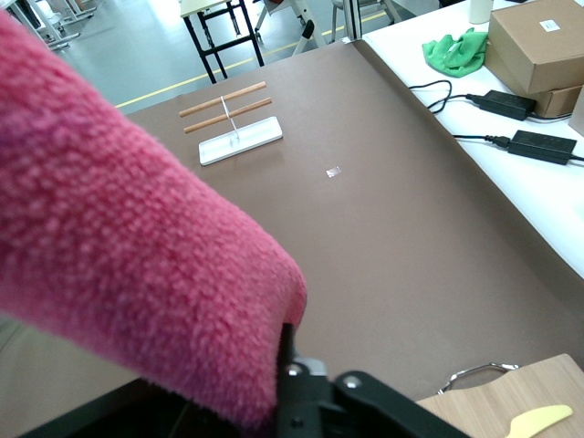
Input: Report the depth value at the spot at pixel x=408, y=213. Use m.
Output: Close to 0.689 m.
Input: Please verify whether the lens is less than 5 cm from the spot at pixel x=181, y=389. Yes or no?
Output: No.
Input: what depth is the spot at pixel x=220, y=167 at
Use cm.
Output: 94.7 cm, roughly.
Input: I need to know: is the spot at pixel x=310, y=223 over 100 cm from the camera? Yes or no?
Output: No.
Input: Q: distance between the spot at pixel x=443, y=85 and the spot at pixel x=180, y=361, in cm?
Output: I get 103.9 cm.
